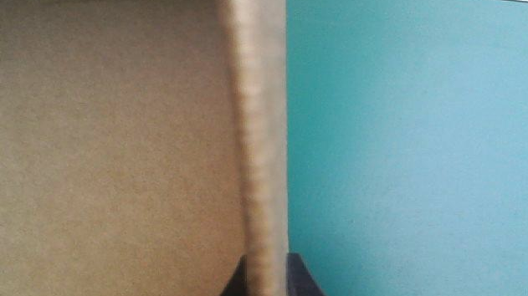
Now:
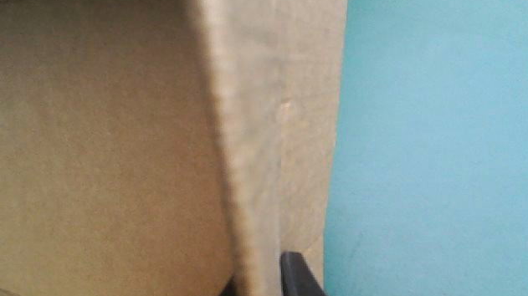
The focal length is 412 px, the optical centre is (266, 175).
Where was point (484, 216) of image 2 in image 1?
[482, 244]
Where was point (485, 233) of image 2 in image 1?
[484, 263]
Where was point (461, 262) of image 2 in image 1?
[458, 294]
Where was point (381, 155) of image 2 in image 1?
[373, 182]
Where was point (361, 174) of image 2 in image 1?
[352, 203]
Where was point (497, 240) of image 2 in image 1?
[497, 270]
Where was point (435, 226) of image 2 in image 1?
[430, 256]
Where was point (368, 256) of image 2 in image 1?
[360, 289]
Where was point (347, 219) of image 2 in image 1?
[338, 250]
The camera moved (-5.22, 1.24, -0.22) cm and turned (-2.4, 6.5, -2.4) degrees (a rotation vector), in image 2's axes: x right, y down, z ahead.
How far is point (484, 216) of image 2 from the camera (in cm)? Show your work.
Match in image 1: (482, 244)
Lens distortion: small
Corrected for the turn = (482, 244) rotated by (2.4, -6.5, 2.4) degrees = (422, 231)
Parallax in x = 422 - 484 = -62 px
Pixels from centre = 422 - 266 = 156 px
Depth = (focal length × move right - pixels from centre × move ahead) / parallax = (412 × (-5.22) - 156 × (-0.22)) / (-62) = (-2150.64 - (-34.32)) / (-62) = -2116.32 / (-62) = 34.1 cm
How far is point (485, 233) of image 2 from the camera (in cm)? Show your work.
Match in image 1: (484, 263)
Lens distortion: small
Corrected for the turn = (484, 263) rotated by (2.4, -6.5, 2.4) degrees = (423, 249)
Parallax in x = 423 - 485 = -62 px
Pixels from centre = 423 - 266 = 157 px
Depth = (focal length × move right - pixels from centre × move ahead) / parallax = (412 × (-5.22) - 157 × (-0.22)) / (-62) = (-2150.64 - (-34.54)) / (-62) = -2116.1 / (-62) = 34.1 cm
